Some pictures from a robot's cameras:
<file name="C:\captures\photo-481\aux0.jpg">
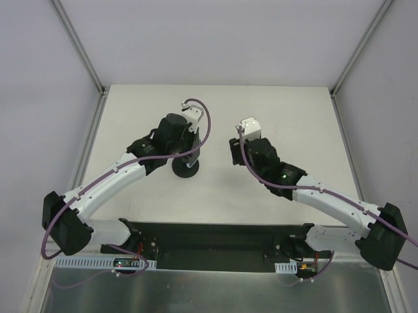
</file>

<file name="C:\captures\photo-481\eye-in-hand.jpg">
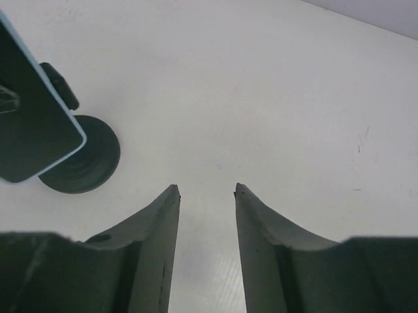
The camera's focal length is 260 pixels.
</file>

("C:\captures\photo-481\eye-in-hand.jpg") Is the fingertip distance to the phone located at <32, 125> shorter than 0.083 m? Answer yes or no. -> No.
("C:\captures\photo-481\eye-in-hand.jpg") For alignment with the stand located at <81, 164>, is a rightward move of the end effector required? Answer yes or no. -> No.
